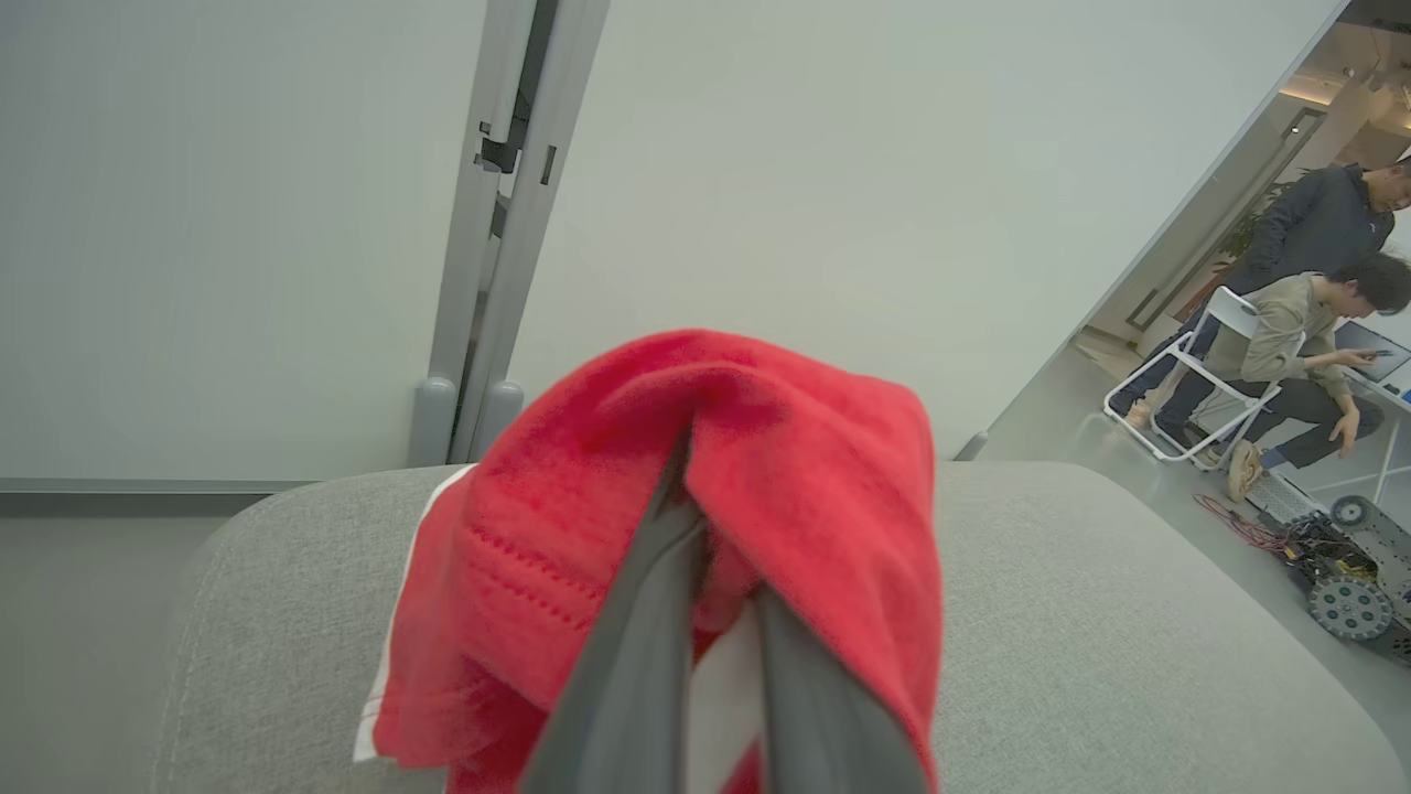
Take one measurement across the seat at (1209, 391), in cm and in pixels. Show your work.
Physical size ≈ 44.8 cm
Edges: (1167, 347), (1246, 430)
Size in the image = √((1246 − 1167)² + (430 − 347)²) = 115 px
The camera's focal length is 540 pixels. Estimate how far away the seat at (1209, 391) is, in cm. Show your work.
Distance from the camera = focal length × physical size ÷ size in the image = 540 × 44.8 ÷ 115 = 210.4 cm
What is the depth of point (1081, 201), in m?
0.743
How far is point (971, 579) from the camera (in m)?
0.428
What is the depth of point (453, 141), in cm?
43.8
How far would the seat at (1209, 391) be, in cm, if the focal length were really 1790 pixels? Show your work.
Distance from the camera = focal length × physical size ÷ size in the image = 1790 × 44.8 ÷ 115 = 697.3 cm
